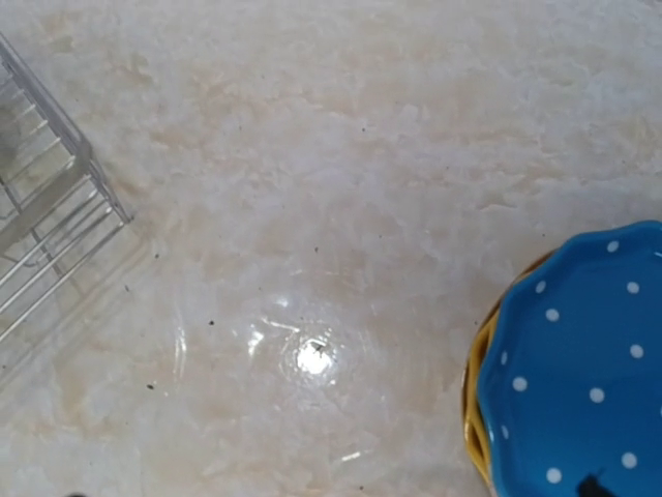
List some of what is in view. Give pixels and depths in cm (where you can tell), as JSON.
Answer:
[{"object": "blue plate", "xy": [579, 373], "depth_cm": 25.0}, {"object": "yellow plate", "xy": [478, 414], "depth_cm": 24.7}, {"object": "rack", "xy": [52, 207]}]

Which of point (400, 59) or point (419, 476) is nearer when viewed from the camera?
point (419, 476)

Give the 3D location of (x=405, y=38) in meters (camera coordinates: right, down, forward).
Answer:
(0.069, -0.181, 0.436)

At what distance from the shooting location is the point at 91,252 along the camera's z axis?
1.286 ft

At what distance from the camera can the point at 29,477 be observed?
1.070ft

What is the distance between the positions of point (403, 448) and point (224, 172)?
24.0 cm

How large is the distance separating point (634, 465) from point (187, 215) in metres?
0.332

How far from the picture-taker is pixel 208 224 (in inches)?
15.24

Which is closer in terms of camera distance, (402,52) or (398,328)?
(398,328)

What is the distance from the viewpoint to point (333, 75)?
429 mm

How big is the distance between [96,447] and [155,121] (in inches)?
10.51

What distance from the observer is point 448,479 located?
11.63 inches

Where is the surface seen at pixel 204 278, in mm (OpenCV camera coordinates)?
(-86, 21, 370)

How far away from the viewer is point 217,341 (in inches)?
13.77

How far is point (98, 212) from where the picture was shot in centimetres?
40.6

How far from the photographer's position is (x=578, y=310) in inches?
10.49

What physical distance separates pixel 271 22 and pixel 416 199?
229 millimetres

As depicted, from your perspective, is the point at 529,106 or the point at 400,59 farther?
the point at 400,59
